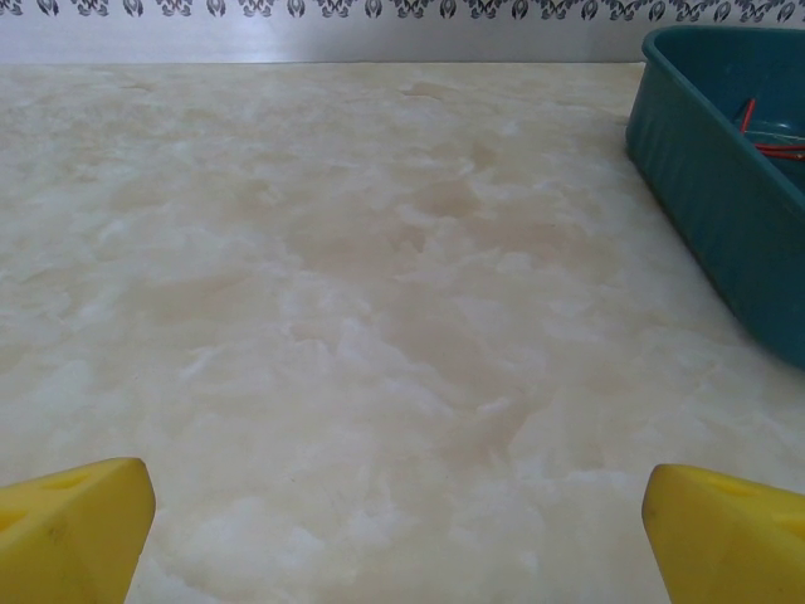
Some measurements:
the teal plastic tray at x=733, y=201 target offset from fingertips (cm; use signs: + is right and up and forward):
15, 2, 14
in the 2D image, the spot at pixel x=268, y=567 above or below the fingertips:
below
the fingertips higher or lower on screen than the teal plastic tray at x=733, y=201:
lower
